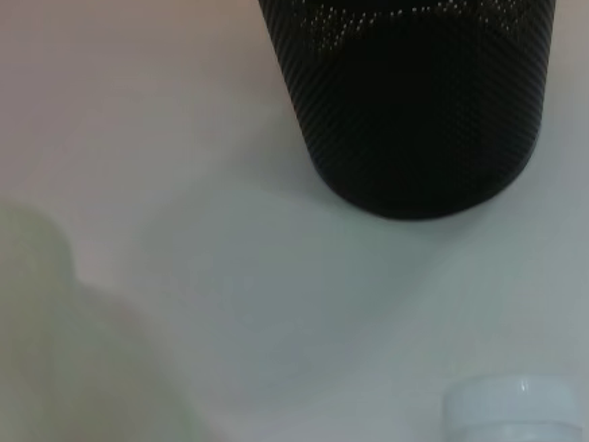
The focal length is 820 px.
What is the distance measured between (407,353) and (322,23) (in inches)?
4.05

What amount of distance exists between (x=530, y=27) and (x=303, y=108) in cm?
6.8

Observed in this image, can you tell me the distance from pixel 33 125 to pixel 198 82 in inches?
2.51

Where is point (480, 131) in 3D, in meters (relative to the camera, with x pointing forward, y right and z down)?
(0.227, 0.052, -0.025)

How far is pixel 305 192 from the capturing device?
277 millimetres

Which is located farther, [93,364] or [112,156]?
[112,156]

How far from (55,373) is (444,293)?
0.391 feet

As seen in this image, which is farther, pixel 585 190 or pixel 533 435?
pixel 585 190

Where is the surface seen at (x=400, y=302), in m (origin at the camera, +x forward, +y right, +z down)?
(0.251, 0.033, 0.025)

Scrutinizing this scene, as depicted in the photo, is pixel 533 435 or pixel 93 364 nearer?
pixel 533 435

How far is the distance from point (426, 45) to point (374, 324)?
0.093 meters

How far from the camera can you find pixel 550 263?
0.247 metres

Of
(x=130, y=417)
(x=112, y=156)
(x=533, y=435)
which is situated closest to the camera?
(x=533, y=435)

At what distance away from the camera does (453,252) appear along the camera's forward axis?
0.255m

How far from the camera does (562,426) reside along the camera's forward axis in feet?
0.711

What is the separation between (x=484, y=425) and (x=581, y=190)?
8.4 centimetres

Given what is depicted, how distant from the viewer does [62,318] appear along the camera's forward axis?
0.806 feet

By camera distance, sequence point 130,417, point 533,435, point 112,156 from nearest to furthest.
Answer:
point 533,435, point 130,417, point 112,156

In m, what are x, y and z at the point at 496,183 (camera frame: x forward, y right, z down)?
(0.254, 0.063, -0.012)

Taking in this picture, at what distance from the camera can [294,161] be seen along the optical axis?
0.284 meters

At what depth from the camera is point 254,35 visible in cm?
31.4

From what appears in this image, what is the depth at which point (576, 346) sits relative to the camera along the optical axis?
0.233 m

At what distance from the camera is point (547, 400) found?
221mm
